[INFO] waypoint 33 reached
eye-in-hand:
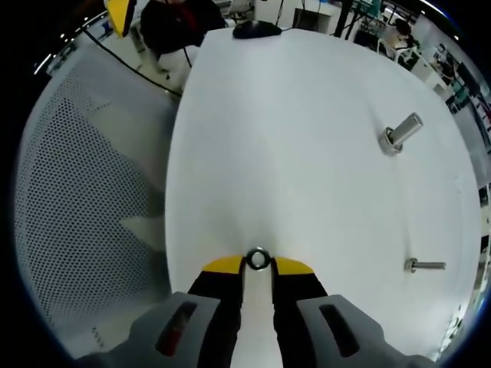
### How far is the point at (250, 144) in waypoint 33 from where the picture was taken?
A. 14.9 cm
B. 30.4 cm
A

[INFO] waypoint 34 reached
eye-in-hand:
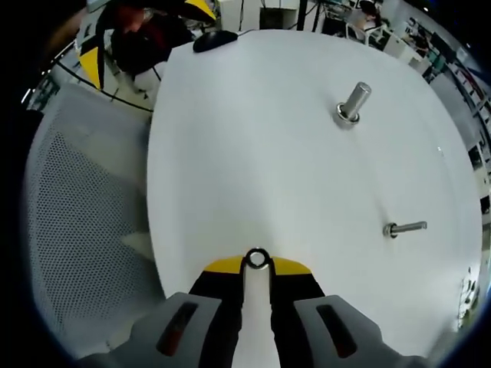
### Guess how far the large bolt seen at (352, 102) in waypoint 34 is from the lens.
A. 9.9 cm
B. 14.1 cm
B

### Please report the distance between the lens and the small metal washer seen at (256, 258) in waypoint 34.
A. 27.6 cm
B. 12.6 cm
B

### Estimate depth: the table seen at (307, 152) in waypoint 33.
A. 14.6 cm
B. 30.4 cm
A

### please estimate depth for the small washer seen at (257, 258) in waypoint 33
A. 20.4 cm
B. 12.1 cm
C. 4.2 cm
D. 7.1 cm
B

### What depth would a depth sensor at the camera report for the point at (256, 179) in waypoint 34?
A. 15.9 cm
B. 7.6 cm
A

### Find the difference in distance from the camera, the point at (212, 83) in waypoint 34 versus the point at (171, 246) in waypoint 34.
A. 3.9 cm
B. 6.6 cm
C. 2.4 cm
B

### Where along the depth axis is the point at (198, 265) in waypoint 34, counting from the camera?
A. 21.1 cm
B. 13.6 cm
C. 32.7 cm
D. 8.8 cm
B

